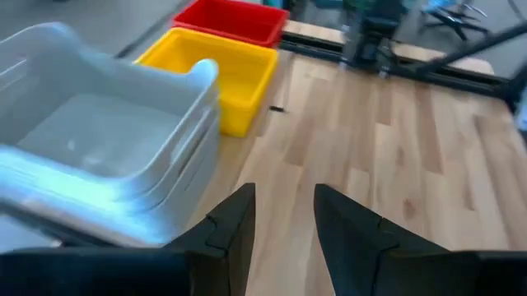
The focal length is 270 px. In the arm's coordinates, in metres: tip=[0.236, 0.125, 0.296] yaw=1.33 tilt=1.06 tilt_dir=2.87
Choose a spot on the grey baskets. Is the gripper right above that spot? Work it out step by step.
Grey baskets: at (107, 164)
Spot straight below the gripper: below the image
Error right in the image ≈ -0.182 m
Error up in the image ≈ 0.124 m
Image right, in the arm's axes = (cos(yaw), sin(yaw)) = (cos(1.33), sin(1.33)) = (0.238, 0.971)
Image up, in the arm's axes = (-sin(yaw), cos(yaw)) = (-0.971, 0.238)
Move = error right × image right + error up × image up = -0.182 × (0.238, 0.971) + 0.124 × (-0.971, 0.238) = (-0.164, -0.147) m
New position = tip + move = (0.236, 0.125) + (-0.164, -0.147) = (0.072, -0.022) m
Distance to move = √((-0.164)² + (-0.147)²) = 0.220 m
Lined up (within 0.02 m)? 0.220 ≥ 0.02, so no
